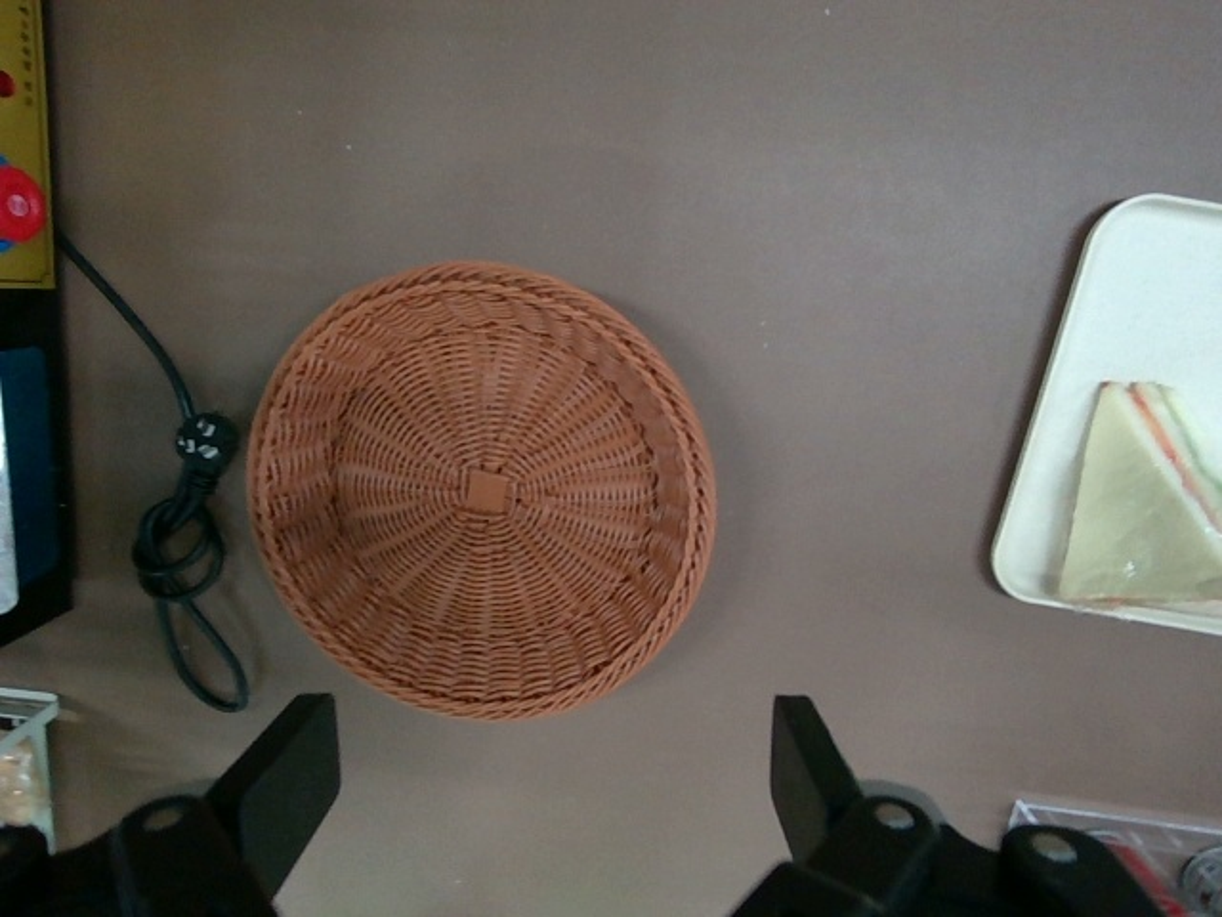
**Question:** Could you estimate how far the reddish-brown wicker basket near x=482, y=469 is from the camera? No need to be exact.
**Answer:** 49 cm

**Question:** Check whether the width of the reddish-brown wicker basket near x=482, y=469 is under 10 cm. True or false?
**Answer:** false

